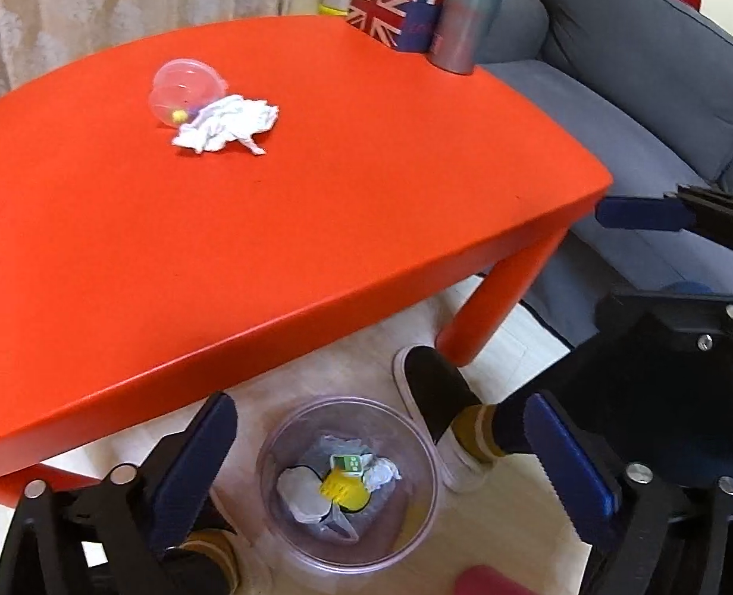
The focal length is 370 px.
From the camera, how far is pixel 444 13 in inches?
13.79

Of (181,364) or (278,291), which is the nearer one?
(181,364)

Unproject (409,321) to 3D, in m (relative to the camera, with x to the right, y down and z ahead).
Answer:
(0.087, 0.049, 0.743)

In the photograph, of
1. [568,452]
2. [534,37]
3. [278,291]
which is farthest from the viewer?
[534,37]

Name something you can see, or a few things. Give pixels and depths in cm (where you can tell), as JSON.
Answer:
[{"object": "waste bin", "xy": [425, 466], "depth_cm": 40.7}, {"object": "counter", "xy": [318, 192], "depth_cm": 21.8}, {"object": "yellow brick", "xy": [339, 487], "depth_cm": 47.2}, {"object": "clear plastic ball", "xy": [184, 88]}]

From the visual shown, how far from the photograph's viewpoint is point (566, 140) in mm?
360

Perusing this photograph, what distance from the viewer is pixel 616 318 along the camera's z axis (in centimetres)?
9.7

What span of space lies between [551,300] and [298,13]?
1.488 meters

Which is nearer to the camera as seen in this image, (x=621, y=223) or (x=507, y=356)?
(x=621, y=223)

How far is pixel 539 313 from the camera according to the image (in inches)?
30.92

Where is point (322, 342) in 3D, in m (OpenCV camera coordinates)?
(-0.024, 0.025, 0.201)

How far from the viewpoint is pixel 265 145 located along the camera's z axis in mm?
239

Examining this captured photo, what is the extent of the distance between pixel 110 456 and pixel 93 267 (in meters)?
0.521

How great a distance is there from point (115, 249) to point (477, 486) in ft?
2.019

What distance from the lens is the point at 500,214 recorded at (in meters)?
0.242

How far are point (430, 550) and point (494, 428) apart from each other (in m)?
0.251

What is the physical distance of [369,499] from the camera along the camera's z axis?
1.591 ft

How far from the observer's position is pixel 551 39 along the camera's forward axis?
2.451ft
